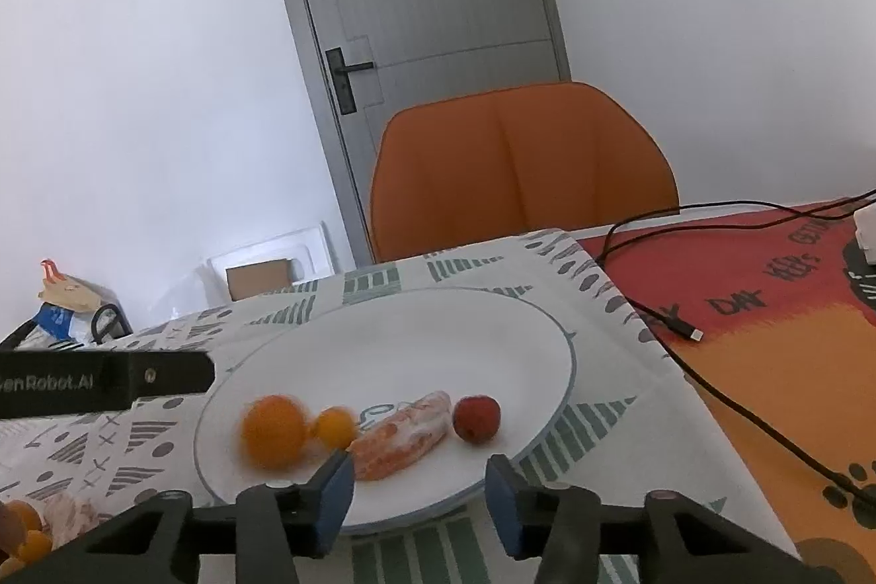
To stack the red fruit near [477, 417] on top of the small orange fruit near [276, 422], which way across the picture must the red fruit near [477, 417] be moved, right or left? Left
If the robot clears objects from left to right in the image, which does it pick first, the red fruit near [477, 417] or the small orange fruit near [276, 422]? The small orange fruit
